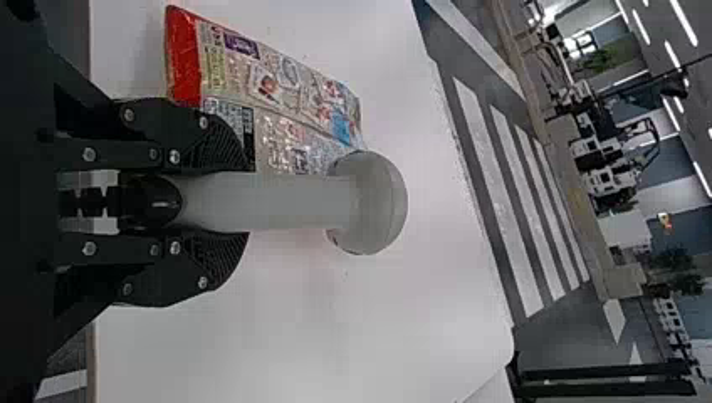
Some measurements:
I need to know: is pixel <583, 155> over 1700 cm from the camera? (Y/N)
N
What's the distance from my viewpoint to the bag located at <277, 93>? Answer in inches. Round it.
12 in
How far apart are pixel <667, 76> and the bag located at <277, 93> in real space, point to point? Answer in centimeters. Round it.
676 cm
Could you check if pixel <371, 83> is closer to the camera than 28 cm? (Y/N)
N
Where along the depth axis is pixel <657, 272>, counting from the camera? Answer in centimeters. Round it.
1178 cm
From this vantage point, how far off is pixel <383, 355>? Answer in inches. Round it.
15 in
